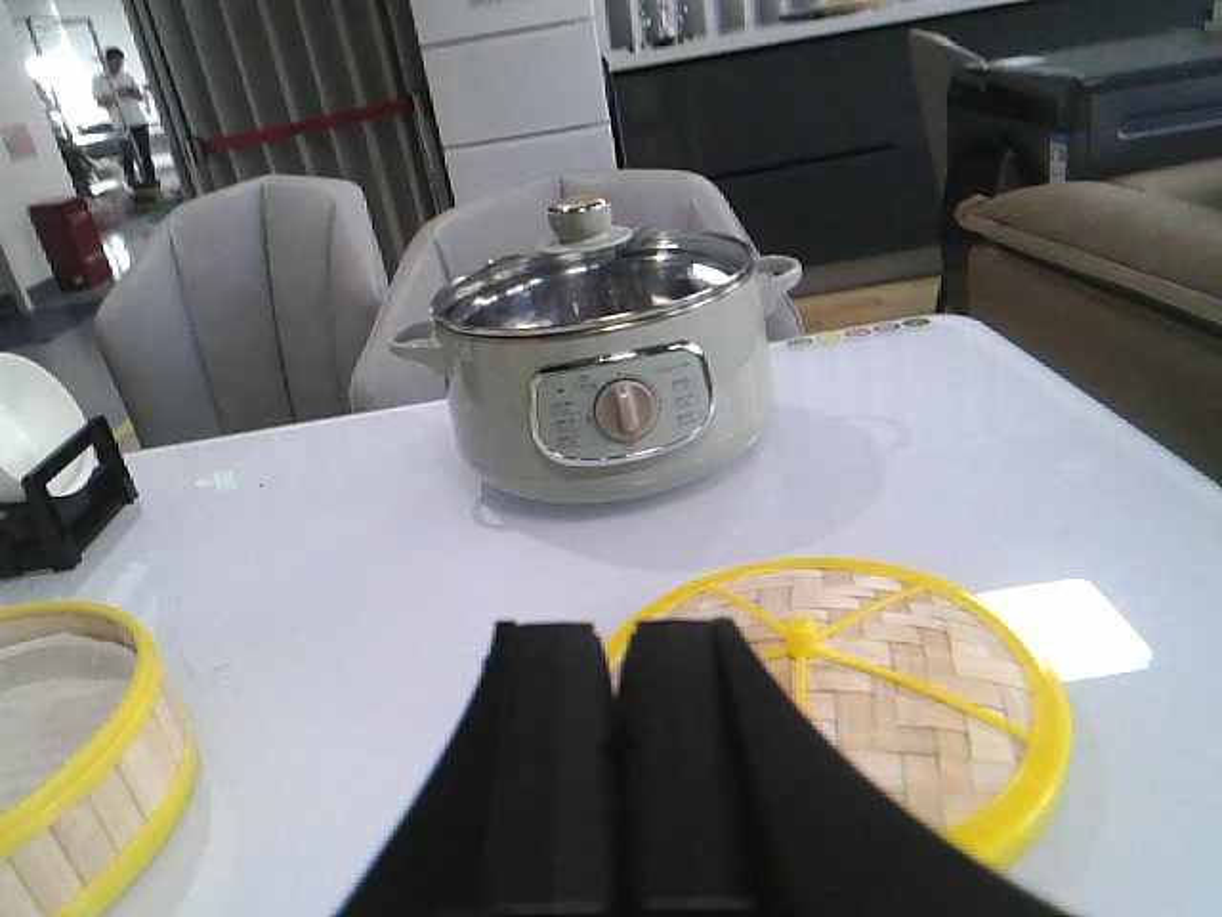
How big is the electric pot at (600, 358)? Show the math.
True span ≈ 25.2 cm
Edge pixels: (434, 310), (769, 407)
Span in the image = √((769 - 434)² + (407 - 310)²) = 349 px
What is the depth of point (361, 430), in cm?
87.1
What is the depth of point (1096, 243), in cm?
138.0
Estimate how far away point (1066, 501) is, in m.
0.587
